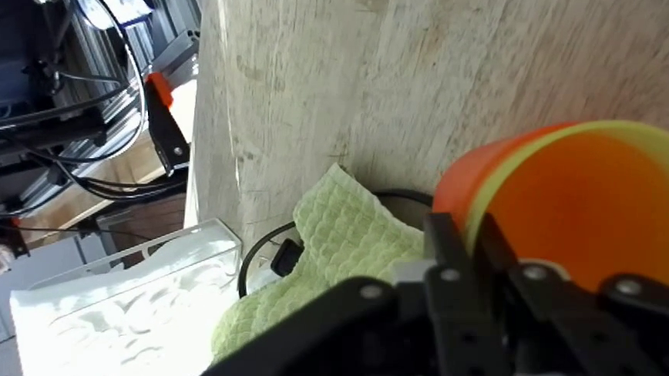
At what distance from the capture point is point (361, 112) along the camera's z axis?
327mm

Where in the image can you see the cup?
[602,213]

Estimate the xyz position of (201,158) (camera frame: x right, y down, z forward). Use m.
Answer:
(-0.113, -0.025, 0.487)

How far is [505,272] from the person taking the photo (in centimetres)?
12.9

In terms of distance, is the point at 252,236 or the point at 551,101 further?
the point at 252,236

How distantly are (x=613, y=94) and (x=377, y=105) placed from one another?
130 millimetres

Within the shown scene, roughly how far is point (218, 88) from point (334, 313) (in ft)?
1.141

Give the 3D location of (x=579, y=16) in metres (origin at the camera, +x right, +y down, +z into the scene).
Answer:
(0.097, -0.068, 0.219)

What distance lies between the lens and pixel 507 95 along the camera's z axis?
0.832 ft

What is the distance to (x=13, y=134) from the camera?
0.717 meters

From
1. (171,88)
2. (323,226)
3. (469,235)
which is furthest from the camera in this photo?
(171,88)

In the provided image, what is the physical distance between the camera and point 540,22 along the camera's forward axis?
0.231 meters

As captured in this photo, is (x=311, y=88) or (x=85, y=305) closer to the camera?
(x=311, y=88)

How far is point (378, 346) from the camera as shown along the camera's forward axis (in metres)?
0.120

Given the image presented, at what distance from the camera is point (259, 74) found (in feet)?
1.277

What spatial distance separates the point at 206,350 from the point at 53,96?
40.4cm

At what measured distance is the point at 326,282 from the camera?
0.343m

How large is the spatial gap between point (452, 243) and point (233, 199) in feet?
1.127
